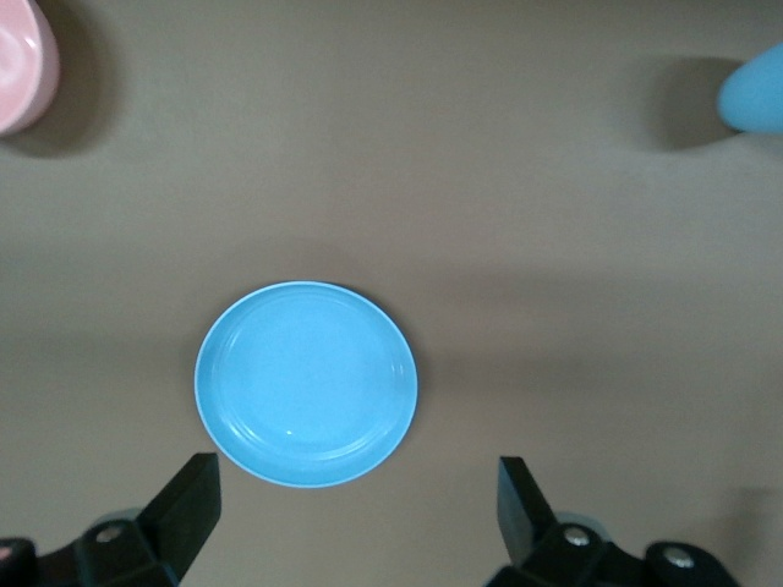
The gripper should point straight at the small pink bowl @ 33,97. How far must it move in each in-plane direction? No need to be exact.

10in to the left / 7in up

Say whether the blue plate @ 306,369 is left of the gripper.

yes

Approach-axis distance from fingertips to the blue plate, please. No need to be exact.

11in

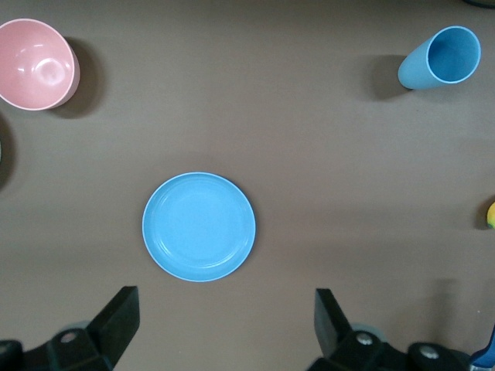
Say whether the blue plate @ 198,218 is left of the gripper.

yes

Approach-axis distance from fingertips to the blue plate, please. No need to be exact.

15in

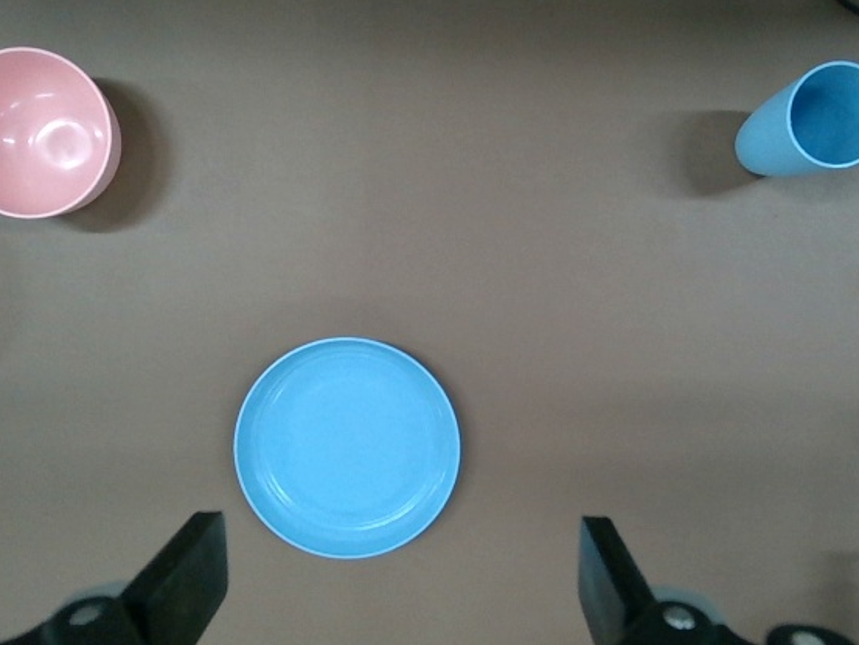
Say whether the blue plate @ 345,440 is left of the gripper.

yes

Approach-axis distance from fingertips to the blue plate @ 345,440, please. No need to be exact.

15in

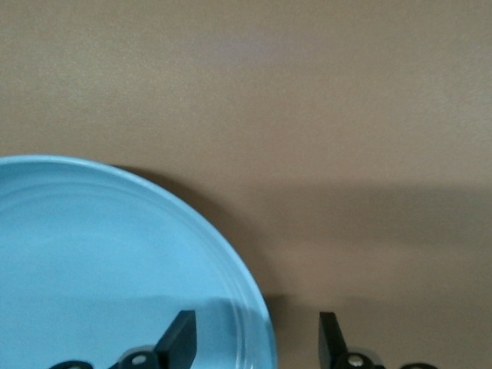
Say whether the blue plate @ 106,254 is left of the gripper.

yes

